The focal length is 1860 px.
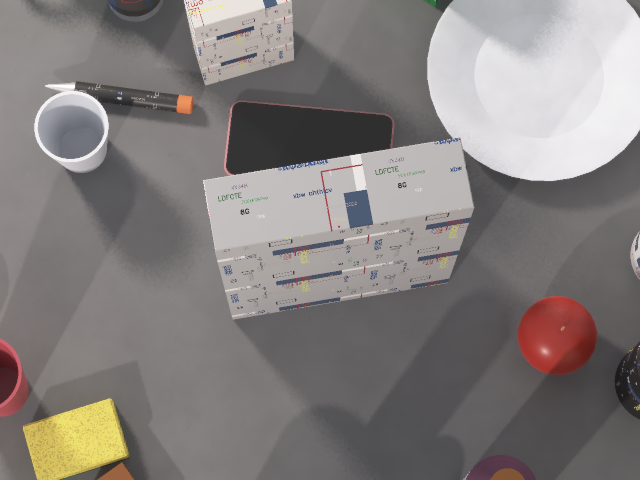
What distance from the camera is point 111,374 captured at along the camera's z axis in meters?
1.737

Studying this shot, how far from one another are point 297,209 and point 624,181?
0.448 metres

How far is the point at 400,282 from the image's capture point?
1.710 m

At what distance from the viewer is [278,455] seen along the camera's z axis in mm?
1720

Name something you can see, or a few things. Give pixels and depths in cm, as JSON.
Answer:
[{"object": "sponge", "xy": [76, 441], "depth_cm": 169.7}, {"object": "plate", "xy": [538, 83], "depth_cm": 179.4}]

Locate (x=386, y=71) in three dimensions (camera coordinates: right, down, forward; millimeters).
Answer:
(65, -164, 1801)

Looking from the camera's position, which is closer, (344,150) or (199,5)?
(199,5)

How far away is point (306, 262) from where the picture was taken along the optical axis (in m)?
1.549

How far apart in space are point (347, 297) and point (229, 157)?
0.582 ft

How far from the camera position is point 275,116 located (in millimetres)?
1782

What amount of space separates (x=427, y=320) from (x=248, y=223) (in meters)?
0.347

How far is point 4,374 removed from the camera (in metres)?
1.732

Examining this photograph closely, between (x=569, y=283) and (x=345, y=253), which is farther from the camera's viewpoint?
(x=569, y=283)

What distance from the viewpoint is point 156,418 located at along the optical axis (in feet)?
5.668

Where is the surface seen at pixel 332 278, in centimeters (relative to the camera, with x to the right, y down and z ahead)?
(1.1, 3.4, 163.6)

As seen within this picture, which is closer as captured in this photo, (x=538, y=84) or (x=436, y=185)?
(x=436, y=185)

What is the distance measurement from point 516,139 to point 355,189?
364mm

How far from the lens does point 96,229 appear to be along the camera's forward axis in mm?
1767
